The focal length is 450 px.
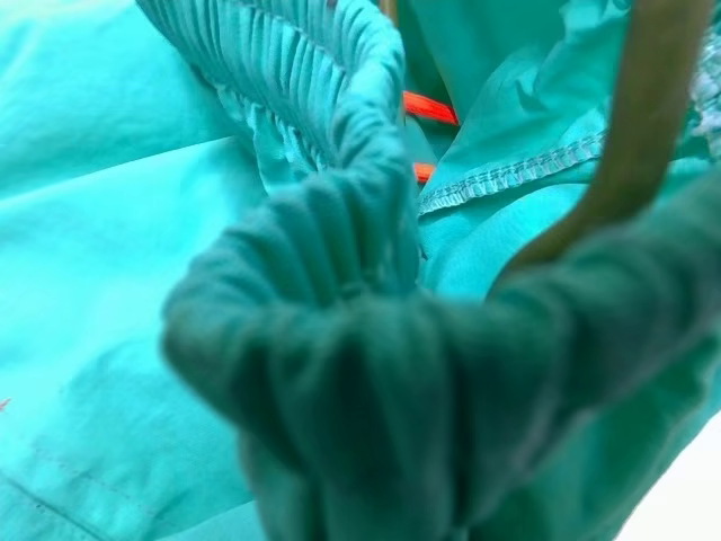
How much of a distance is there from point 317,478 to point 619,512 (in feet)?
0.21

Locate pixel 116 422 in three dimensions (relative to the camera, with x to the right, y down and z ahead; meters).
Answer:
(-0.066, 0.041, 0.121)

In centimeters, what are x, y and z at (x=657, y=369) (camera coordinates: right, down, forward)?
(4.7, 1.5, 6.9)

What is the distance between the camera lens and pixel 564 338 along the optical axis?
2.37 inches

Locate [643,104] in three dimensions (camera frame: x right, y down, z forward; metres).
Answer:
(0.058, -0.034, 0.089)

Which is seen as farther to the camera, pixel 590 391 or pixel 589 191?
pixel 589 191

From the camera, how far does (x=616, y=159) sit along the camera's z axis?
9.0 cm

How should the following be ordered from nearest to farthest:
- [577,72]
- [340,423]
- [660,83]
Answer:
[340,423]
[660,83]
[577,72]

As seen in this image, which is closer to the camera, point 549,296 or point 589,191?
point 549,296

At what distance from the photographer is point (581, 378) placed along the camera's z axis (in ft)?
0.21

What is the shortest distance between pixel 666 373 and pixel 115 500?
0.13m

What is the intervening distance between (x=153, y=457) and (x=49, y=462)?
0.03 metres

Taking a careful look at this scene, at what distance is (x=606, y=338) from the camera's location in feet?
0.21

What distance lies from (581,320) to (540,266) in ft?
0.06

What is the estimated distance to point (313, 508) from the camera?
0.199 ft

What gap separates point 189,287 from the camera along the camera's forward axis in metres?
0.07

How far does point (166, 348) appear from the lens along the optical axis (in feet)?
0.21

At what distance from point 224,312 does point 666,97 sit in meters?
0.09

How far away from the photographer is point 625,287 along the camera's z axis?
6.3 cm

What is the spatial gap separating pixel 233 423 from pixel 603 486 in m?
0.07

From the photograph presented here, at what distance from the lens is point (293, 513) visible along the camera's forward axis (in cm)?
6.1

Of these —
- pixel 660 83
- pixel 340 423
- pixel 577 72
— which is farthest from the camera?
pixel 577 72

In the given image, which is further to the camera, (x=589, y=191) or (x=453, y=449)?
(x=589, y=191)
